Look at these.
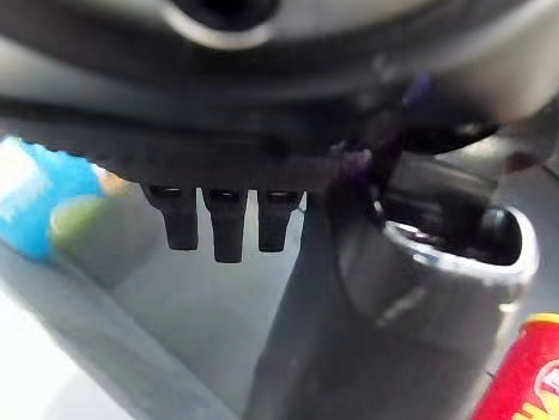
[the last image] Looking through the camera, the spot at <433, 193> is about 6.0 centimetres away.
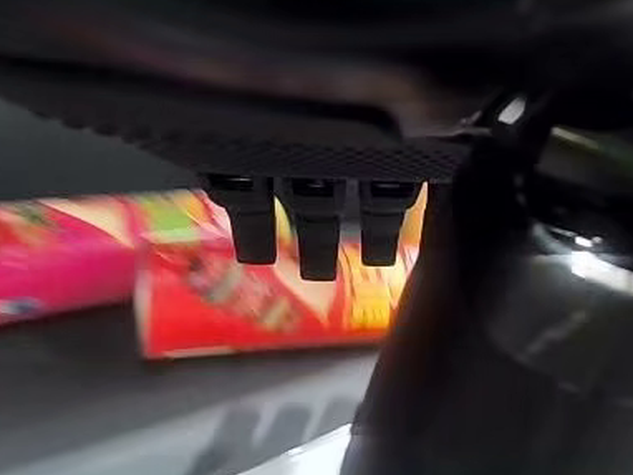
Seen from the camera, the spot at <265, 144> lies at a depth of 7.0 centimetres.
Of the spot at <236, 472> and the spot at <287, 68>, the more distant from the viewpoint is the spot at <236, 472>.
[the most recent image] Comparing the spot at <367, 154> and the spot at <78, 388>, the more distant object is the spot at <78, 388>.
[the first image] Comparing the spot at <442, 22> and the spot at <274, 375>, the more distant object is the spot at <274, 375>.
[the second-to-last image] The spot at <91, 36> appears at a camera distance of 4.4 centimetres.
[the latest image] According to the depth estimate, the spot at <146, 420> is 24.5 centimetres from the camera.
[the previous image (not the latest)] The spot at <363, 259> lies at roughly 5.7 centimetres from the camera.
